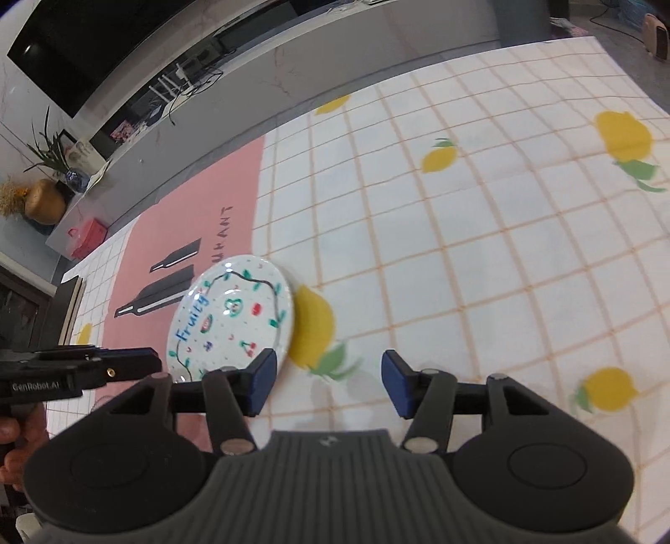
Question: Need to know the nearer one: pixel (185, 351) or pixel (532, 378).
Answer: pixel (532, 378)

Question: Tell me whether pixel (377, 44) is closer to the camera than pixel (305, 326).
Answer: no

Question: So how far away from us is pixel (511, 206) in this picture in cm? No need to be exact. Leave out the unit.
Answer: 21

Question: Could you estimate how far pixel (539, 63) is from the camera in cm? No need to be exact. Leave out the unit.
Answer: 26

Question: the depth at pixel (228, 322) in cm? No need to be exact. Leave out the unit.
Answer: 26

Question: What's the length of the vector from pixel (228, 322) to pixel (511, 206) in cm? No need to be exact. Leave out the unit.
Answer: 25

